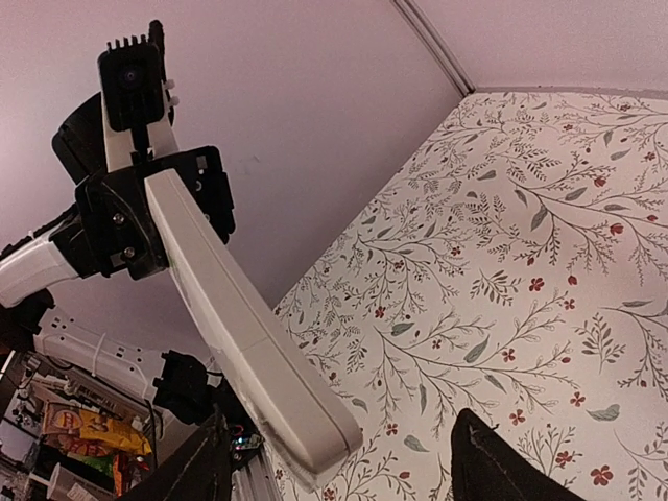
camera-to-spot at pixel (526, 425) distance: 0.244 meters
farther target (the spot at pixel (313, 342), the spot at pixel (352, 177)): The spot at pixel (352, 177)
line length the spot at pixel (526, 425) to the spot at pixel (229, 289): 0.273 meters
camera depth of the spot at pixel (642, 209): 0.268 meters
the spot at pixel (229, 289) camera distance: 0.103 meters
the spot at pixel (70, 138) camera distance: 0.228 meters
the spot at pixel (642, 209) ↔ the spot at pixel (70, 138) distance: 0.535 meters
